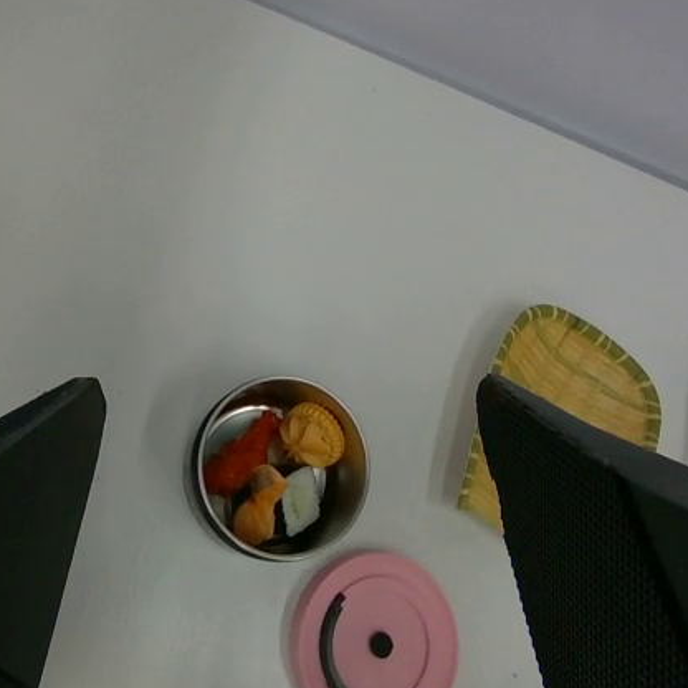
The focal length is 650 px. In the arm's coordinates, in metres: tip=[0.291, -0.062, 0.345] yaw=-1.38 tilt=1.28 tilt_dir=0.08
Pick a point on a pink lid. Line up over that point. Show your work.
Pink lid: at (374, 629)
Spot straight below the gripper: (130, 509)
Offset right in the picture ≈ 0.180 m
Offset up in the picture ≈ -0.077 m
Picture right, in the arm's axes = (cos(yaw), sin(yaw)) = (cos(-1.38), sin(-1.38)) = (0.190, -0.982)
Picture up, in the arm's axes = (-sin(yaw), cos(yaw)) = (0.982, 0.190)
Move = offset right × picture right + offset up × picture up = 0.180 × (0.190, -0.982) + (-0.077) × (0.982, 0.190) = (-0.041, -0.191) m
Goal = tip + move = (0.291, -0.062) + (-0.041, -0.191) = (0.250, -0.253) m
Distance to move = √((-0.041)² + (-0.191)²) = 0.195 m
Lined up before moving (within 0.02 m)? 0.195 ≥ 0.02, so no
